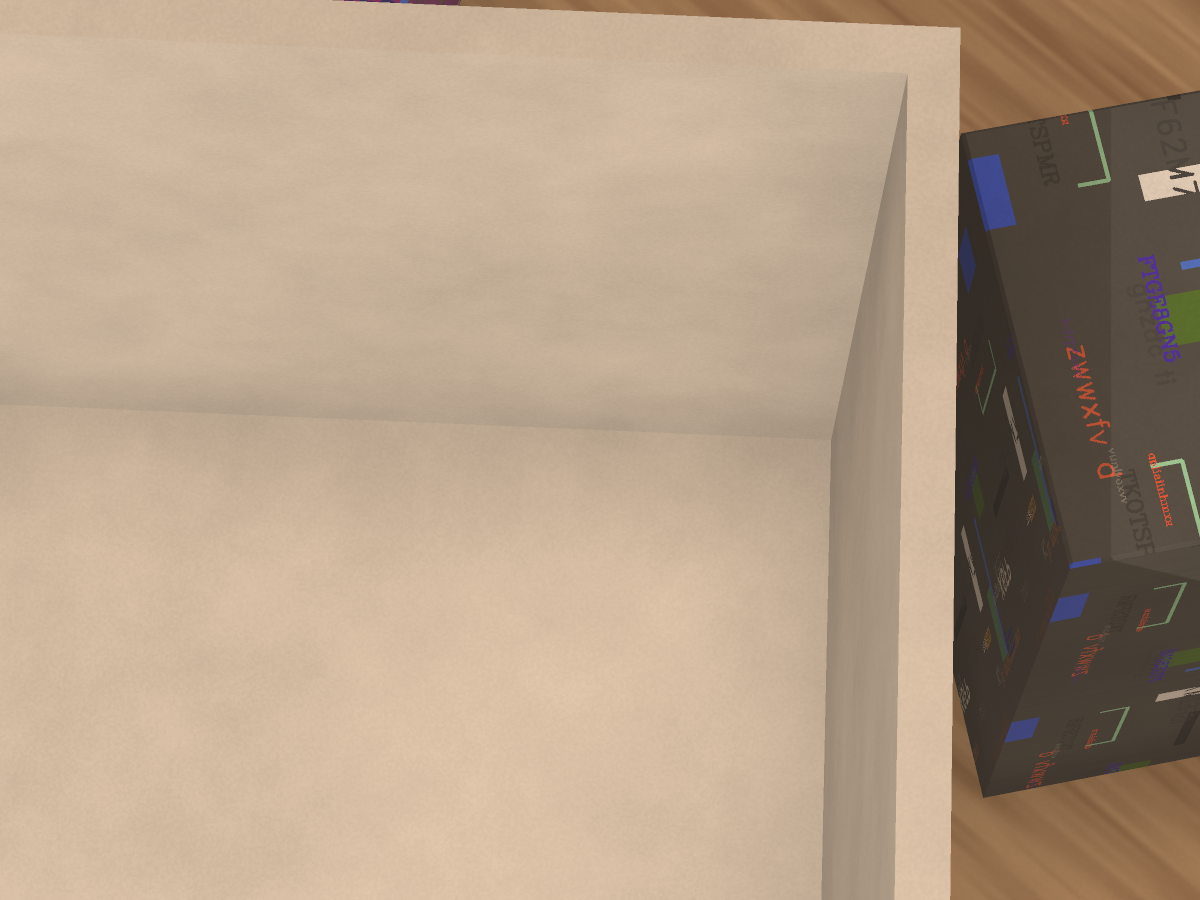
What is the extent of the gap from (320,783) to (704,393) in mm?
130

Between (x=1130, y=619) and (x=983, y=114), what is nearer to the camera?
(x=1130, y=619)

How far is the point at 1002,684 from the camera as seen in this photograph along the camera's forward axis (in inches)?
41.74

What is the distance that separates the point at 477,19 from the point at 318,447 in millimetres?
221

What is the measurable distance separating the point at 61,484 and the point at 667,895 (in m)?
0.178

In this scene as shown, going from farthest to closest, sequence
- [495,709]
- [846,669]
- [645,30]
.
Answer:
1. [495,709]
2. [846,669]
3. [645,30]

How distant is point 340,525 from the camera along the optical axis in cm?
113.4

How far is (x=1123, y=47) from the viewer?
3.889 ft

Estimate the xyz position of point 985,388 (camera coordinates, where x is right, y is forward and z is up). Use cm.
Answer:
(8.3, 101.2, 1.3)

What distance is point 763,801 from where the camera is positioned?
1113mm

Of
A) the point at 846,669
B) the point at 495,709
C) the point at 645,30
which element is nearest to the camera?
the point at 645,30

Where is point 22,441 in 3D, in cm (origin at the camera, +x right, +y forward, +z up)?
(-14.0, 113.9, 0.2)

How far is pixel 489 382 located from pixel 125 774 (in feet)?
0.417

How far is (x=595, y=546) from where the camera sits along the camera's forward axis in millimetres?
1134

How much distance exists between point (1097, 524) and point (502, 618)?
214 millimetres

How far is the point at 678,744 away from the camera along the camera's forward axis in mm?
1118

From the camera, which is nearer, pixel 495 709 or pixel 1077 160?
pixel 1077 160

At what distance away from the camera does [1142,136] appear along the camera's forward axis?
0.985 m

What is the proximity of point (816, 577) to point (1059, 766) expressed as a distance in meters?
0.077

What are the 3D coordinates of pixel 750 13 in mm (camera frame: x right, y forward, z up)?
(38, 1186, 111)

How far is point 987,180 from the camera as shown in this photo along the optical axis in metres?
0.981

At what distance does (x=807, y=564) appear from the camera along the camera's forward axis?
1.134 metres
